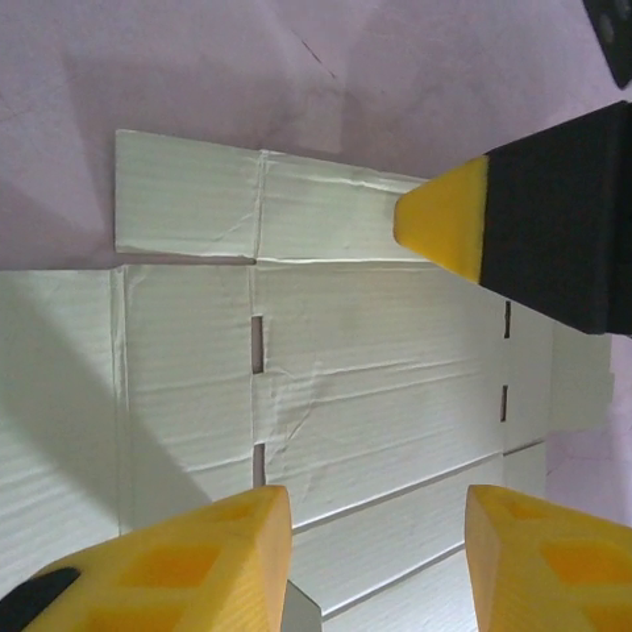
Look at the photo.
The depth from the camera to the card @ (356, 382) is 21.0 cm.
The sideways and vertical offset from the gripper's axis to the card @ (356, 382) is 0.7 cm to the left and 4.4 cm down.
